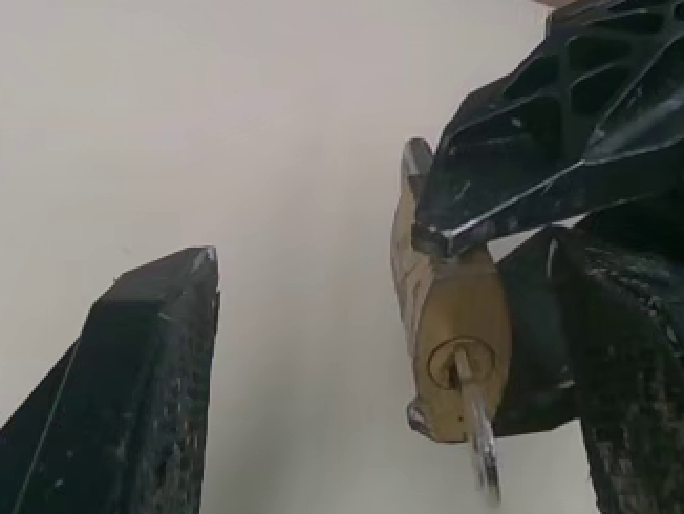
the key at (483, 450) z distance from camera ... 9.6 cm
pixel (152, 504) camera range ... 6.7 cm
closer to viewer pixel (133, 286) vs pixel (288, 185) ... pixel (133, 286)
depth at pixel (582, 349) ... 10.1 cm
